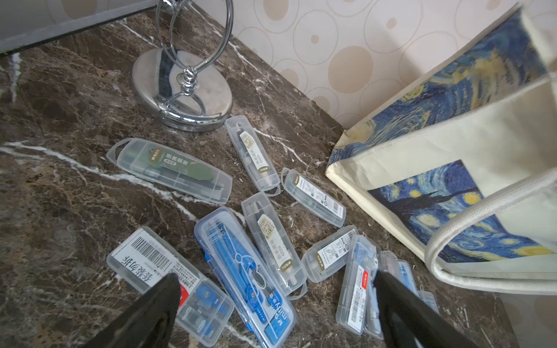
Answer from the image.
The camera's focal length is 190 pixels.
The bag at (452, 150) lies at roughly 254 mm from the camera.
From where the picture was taken, the blue-tinted case at (238, 262) is about 226 mm away.
From the lens, the marble table at (60, 195) is about 186 mm away.
The surface at (328, 53) appears at a camera distance of 469 mm.
The chrome stand at (183, 100) lies at roughly 285 mm from the camera.
Measured from the camera, the closer of the surface at (332, 90) and the surface at (438, 91) is the surface at (438, 91).
